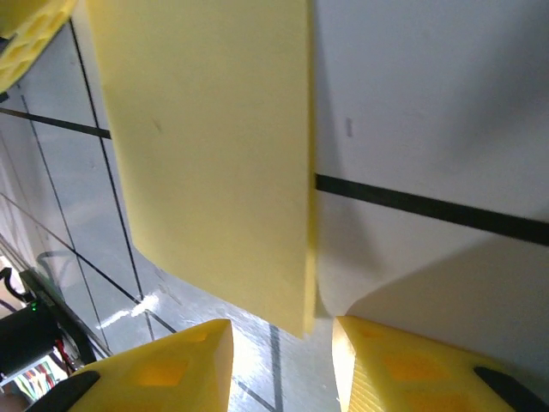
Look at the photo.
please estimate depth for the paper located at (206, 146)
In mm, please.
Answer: 103
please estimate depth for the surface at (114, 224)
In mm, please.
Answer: 178
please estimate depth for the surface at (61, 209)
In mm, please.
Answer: 237
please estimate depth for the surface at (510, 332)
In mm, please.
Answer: 63
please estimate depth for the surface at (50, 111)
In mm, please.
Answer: 183
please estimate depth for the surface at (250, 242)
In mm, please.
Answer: 105
